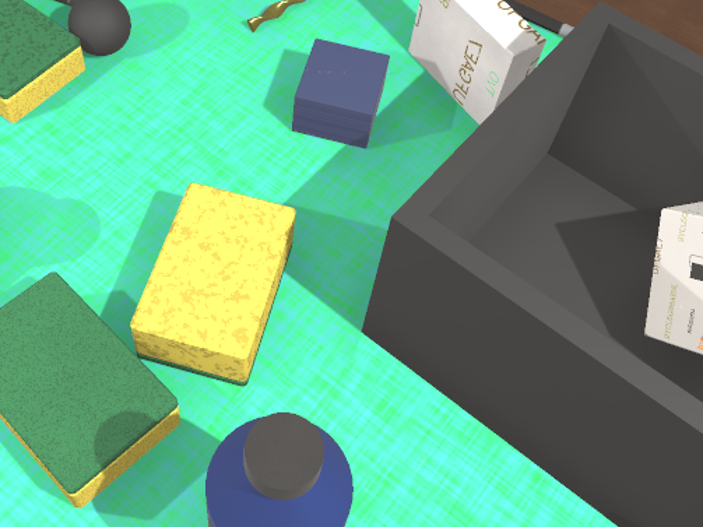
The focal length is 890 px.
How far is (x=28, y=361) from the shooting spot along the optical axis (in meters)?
0.455

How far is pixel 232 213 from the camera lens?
506 mm

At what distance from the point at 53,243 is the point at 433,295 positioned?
0.239m

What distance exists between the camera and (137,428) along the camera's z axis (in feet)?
1.455

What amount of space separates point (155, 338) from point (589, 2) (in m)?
1.475

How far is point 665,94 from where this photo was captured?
0.512 m

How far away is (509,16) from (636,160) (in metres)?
0.120

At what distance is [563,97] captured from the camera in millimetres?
527

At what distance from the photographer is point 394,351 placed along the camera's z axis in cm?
50.9

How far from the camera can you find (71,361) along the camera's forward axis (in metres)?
0.458

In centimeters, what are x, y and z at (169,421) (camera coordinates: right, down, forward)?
(-9.5, 8.3, 46.2)

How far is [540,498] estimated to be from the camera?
482 millimetres

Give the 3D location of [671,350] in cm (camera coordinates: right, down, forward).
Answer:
(18.6, 5.0, 53.4)

